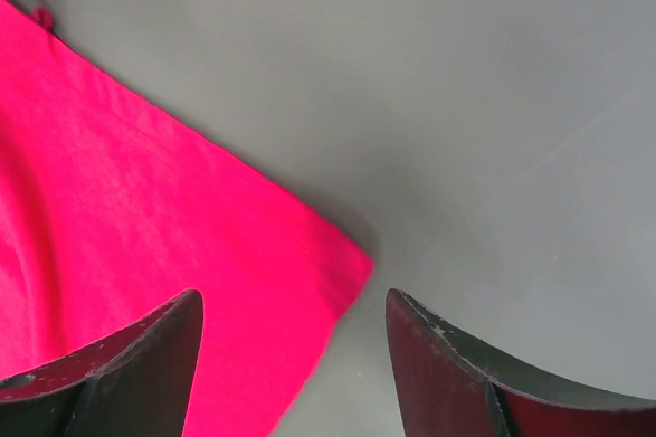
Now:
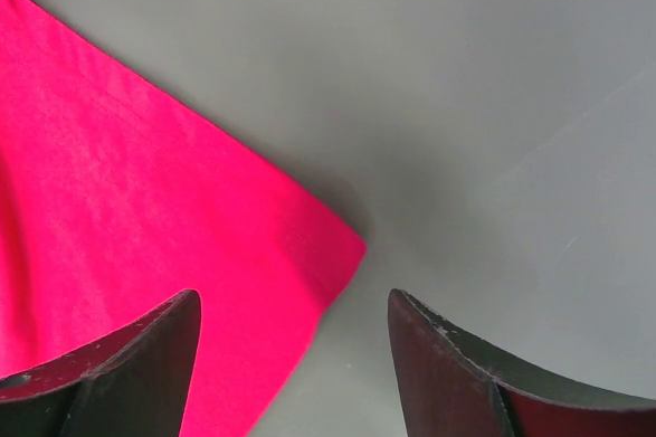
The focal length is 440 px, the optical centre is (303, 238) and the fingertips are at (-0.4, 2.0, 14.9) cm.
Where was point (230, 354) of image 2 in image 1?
[248, 366]
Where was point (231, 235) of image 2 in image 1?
[249, 255]
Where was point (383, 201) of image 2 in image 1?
[388, 223]
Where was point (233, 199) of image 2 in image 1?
[251, 222]
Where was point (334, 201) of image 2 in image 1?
[343, 223]
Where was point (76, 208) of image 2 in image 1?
[106, 232]
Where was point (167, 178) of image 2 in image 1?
[191, 204]
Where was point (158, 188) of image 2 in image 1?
[182, 213]
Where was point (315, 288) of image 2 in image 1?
[326, 302]
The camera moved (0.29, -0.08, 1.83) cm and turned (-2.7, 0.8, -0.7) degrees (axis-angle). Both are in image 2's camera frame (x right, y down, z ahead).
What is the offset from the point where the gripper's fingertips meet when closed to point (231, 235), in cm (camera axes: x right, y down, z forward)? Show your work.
In image 1: (249, 255)
Lens distortion: small
Without the rotation = (249, 255) rotated by (2.7, -0.8, 0.7) degrees = (243, 234)
Shift in x = 243 − 231 = 12 px
Pixels from centre = 243 − 303 = -60 px
Depth = (focal length × move right − pixels from centre × move ahead) ÷ shift = (440 × 0.29 − (-60) × 1.83) ÷ 12 = (127.6 − (-109.8)) ÷ 12 = 237.4 ÷ 12 = 19.8 cm
Right of the camera = (x − centre x) × depth ÷ focal length = (231 − 303) × 19.8 ÷ 440 = -3.2 cm
Down from the camera = (y − centre y) × depth ÷ focal length = (235 − 238) × 19.8 ÷ 440 = -0.1 cm
Offset = (right, down, depth) − fingertips = (-3.2, -0.1, 19.8) − (-0.4, 2.0, 14.9) = (-2.8, -2.1, 4.9) cm
Between the fingers? no
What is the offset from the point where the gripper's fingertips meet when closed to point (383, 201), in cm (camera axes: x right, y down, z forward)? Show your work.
In image 1: (388, 223)
Lens distortion: small
Without the rotation = (388, 223) rotated by (2.7, -0.8, 0.7) degrees = (382, 203)
Shift in y = 203 − 201 = 2 px, too small to triangulate
Estimated depth ≈ 16.9 cm
Right of the camera = (x − centre x) × depth ÷ focal length = (383 − 303) × 16.9 ÷ 440 = 3.1 cm
Down from the camera = (y − centre y) × depth ÷ focal length = (201 − 238) × 16.9 ÷ 440 = -1.4 cm
Offset = (right, down, depth) − fingertips = (3.1, -1.4, 16.9) − (-0.4, 2.0, 14.9) = (3.5, -3.4, 2.0) cm
Between the fingers? no
